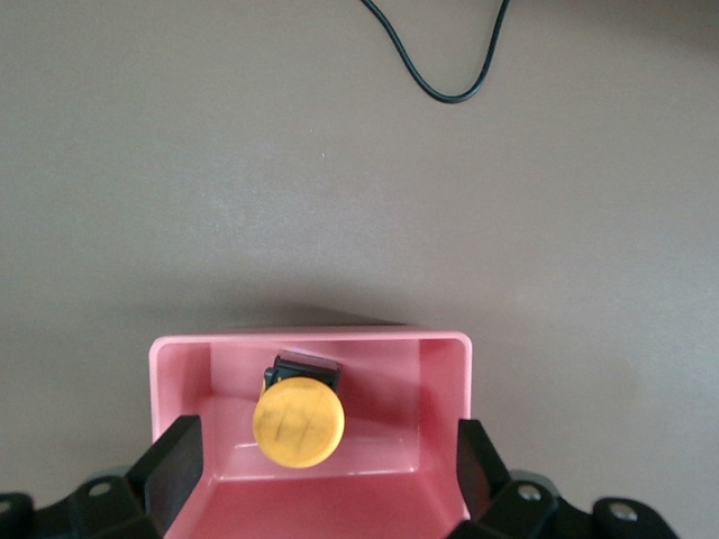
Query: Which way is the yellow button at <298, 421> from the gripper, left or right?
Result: left
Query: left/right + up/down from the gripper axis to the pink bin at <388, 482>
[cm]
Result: right 2.7 / down 8.1
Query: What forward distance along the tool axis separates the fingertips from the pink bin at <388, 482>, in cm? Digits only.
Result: 9.2
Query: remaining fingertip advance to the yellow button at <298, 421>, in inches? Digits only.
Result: 0.8
